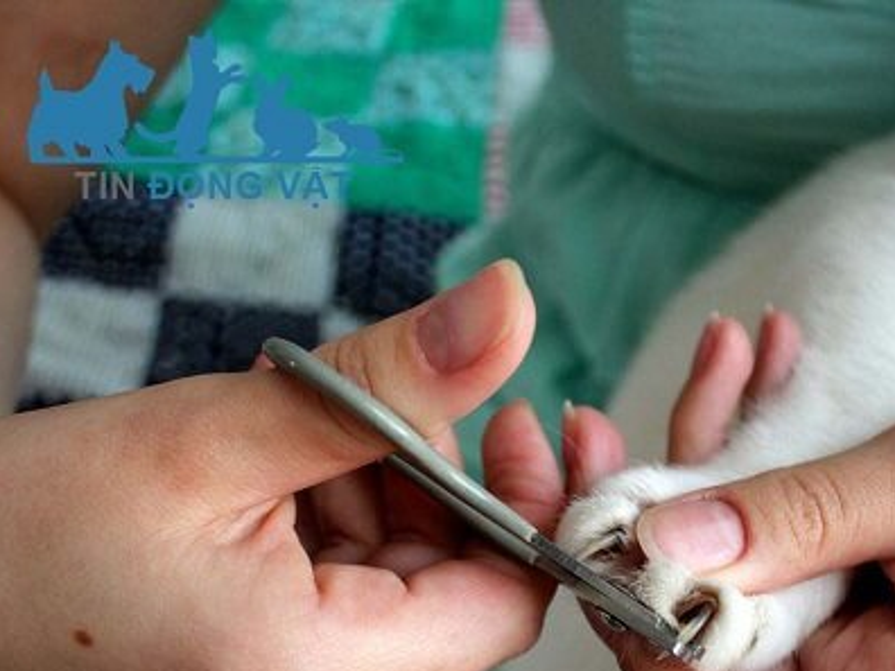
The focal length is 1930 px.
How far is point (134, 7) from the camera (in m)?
0.435
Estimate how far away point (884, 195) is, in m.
0.394
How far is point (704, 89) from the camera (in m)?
0.448
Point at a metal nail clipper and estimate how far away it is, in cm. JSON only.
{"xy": [484, 507], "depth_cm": 31.9}
